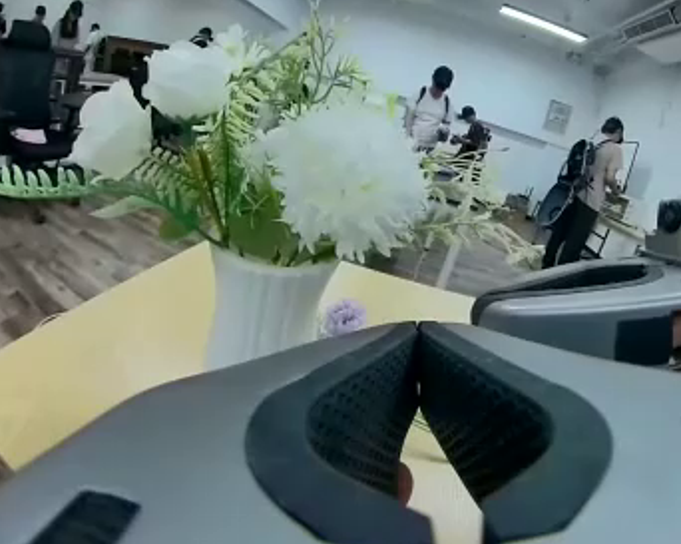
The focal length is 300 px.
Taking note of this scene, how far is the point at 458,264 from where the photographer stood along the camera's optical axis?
2917mm

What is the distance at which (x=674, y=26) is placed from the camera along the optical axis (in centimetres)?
126.0

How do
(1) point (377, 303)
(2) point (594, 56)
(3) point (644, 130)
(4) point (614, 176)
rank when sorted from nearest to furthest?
(1) point (377, 303) → (4) point (614, 176) → (3) point (644, 130) → (2) point (594, 56)

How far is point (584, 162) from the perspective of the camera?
232.0 centimetres

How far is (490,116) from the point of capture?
453.4 cm

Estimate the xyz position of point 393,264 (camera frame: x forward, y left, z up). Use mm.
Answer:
(2654, -453, 60)

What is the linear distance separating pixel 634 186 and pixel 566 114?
2.177 meters

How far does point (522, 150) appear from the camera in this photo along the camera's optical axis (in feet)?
15.232

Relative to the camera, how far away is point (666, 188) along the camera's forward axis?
2.366 meters

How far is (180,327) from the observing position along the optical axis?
0.467 m

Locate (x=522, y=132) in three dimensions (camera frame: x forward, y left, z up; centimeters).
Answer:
(449.6, -335.8, 246.5)

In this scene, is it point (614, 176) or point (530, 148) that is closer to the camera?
point (614, 176)

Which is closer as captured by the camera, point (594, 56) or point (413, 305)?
point (413, 305)

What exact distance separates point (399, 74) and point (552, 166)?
3521 millimetres

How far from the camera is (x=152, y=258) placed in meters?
1.862

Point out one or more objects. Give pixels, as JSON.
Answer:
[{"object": "white vase", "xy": [263, 301]}]

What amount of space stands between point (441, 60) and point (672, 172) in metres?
4.248

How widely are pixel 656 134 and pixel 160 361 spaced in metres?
5.305
